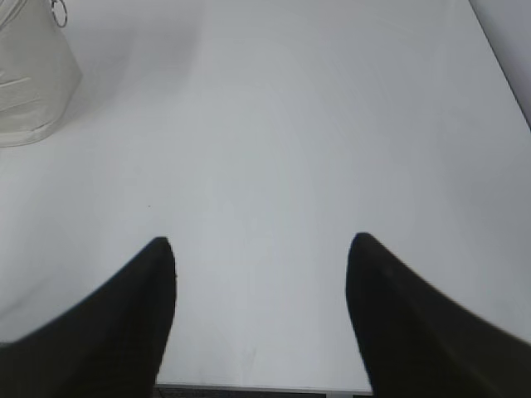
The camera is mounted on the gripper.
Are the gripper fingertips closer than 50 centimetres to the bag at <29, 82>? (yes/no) yes
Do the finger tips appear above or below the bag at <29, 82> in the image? below
